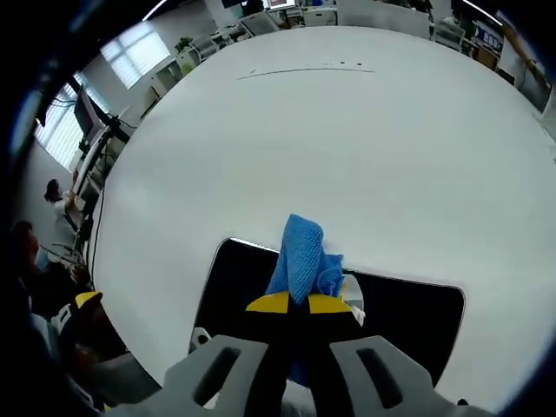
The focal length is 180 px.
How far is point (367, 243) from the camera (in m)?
0.13
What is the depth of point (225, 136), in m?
0.23
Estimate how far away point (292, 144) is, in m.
0.19
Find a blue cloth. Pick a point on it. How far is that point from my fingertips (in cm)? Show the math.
Where the fingertips would meet: pixel (302, 287), depth ≈ 12.8 cm
Blue cloth: pixel (306, 271), depth ≈ 9.9 cm
Ahead = object depth − fingertip depth = 9.9 − 12.8 = -2.9 cm
Right of the fingertips ≈ 0.0 cm
Down from the fingertips ≈ -2.2 cm
Distance = √(ahead² + right² + down²) = √((-2.9)² + 0.0² + (-2.2)²) = 3.6 cm
